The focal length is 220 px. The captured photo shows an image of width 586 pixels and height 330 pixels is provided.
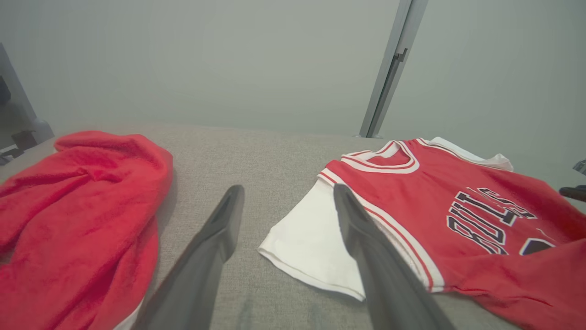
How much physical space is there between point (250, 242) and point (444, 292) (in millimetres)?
162

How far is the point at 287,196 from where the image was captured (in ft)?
0.804

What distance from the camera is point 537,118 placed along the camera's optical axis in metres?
0.735

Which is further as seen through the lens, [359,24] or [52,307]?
[359,24]

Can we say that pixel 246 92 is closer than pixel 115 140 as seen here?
No

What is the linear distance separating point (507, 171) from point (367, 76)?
0.420m

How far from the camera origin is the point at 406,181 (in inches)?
10.86

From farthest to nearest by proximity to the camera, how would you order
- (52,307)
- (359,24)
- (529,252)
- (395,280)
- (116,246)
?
(359,24), (529,252), (116,246), (52,307), (395,280)

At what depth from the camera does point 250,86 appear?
60.8 centimetres

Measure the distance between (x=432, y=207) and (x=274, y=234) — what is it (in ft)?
0.575

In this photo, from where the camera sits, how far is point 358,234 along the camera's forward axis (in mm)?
77

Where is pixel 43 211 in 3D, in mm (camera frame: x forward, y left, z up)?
(159, 186, -28)

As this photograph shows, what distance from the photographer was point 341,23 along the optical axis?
540mm

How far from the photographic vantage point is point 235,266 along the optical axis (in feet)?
0.578

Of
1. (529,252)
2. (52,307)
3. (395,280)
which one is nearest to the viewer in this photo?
(395,280)

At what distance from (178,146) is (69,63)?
0.502 meters

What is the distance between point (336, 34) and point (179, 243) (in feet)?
1.908

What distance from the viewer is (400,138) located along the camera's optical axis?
751 millimetres

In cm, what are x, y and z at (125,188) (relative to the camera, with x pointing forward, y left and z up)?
(17.0, 12.8, -1.0)

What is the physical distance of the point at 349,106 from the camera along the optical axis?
0.666 metres

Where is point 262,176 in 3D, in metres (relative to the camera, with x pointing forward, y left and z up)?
(0.271, 0.037, -0.002)

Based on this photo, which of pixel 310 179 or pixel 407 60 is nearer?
pixel 310 179

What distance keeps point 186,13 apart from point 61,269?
56.9cm
